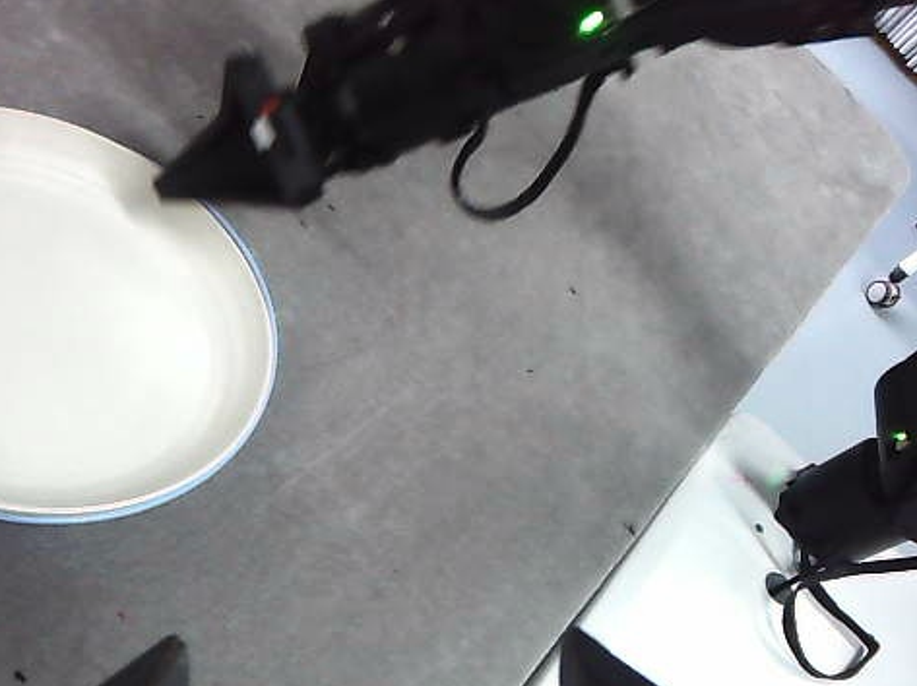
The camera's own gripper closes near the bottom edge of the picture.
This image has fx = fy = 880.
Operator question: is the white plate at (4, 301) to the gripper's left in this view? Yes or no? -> Yes.
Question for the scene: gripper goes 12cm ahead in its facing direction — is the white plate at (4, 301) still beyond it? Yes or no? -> Yes.
